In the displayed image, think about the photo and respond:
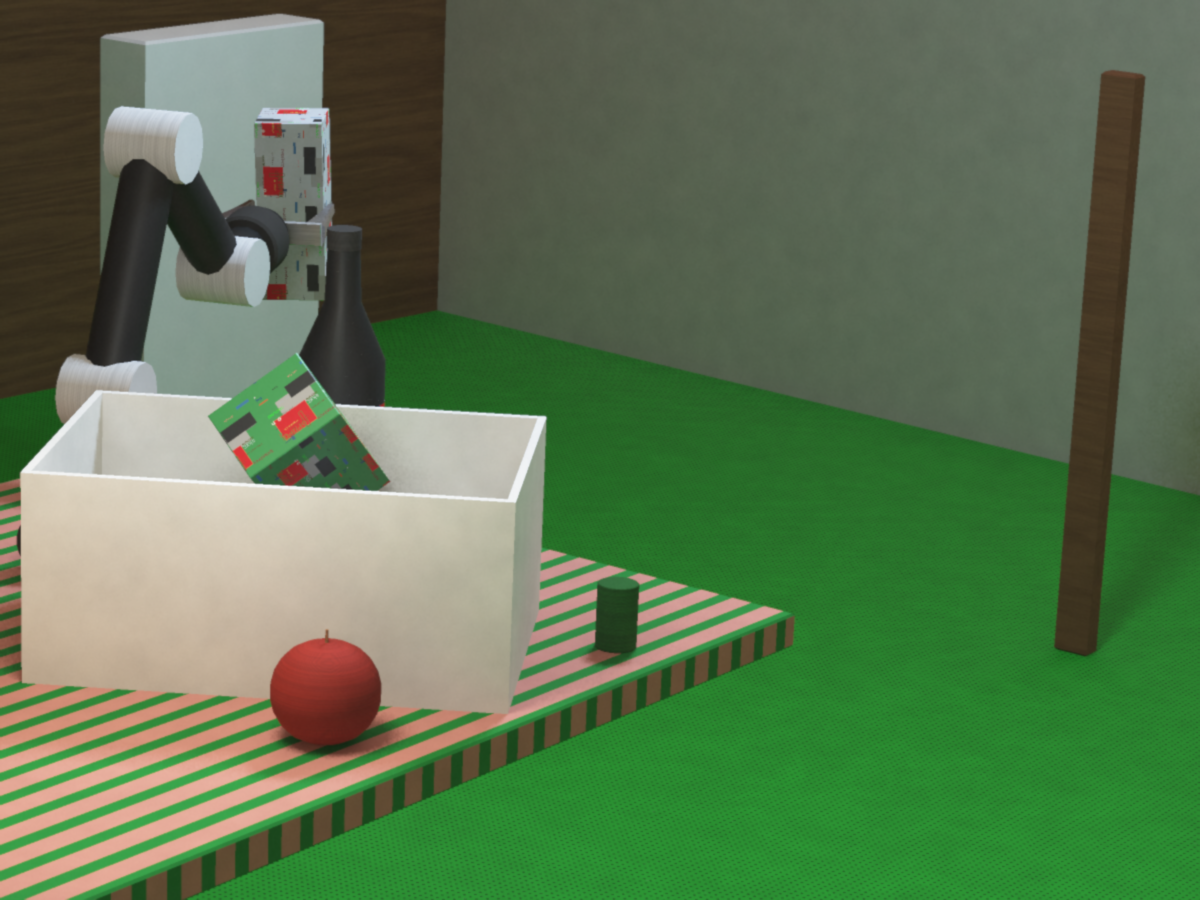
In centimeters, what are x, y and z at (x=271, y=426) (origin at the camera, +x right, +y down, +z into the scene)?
(-25.7, -1.8, 255.2)

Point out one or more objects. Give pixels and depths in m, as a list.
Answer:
- cylinder [616,614]: 2.652 m

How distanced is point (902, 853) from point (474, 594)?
165.7 cm

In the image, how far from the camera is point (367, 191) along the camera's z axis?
21.632 feet

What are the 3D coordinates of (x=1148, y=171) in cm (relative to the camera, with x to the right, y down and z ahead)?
(94.8, -48.1, 563.2)

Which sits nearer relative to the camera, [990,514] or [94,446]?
[94,446]

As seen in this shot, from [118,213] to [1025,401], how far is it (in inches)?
122.03

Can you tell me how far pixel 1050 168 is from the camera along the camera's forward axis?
5.763 metres

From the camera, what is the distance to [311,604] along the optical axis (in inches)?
98.38

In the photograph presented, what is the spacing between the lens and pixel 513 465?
2.722 meters

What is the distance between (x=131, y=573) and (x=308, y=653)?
0.184m

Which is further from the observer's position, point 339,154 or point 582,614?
point 339,154

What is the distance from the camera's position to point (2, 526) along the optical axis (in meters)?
2.932

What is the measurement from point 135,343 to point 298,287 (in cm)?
43.1

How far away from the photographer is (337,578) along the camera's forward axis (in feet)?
8.176

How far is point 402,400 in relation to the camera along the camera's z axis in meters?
6.084

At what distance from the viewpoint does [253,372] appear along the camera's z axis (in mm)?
4480

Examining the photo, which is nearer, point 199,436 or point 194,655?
point 194,655
